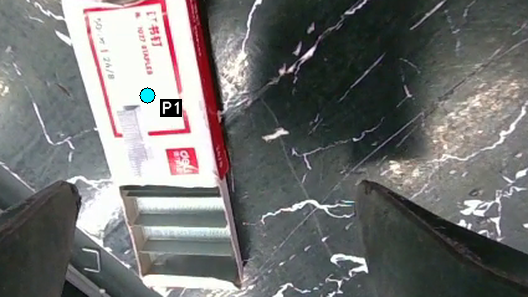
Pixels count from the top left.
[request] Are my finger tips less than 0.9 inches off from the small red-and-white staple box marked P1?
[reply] no
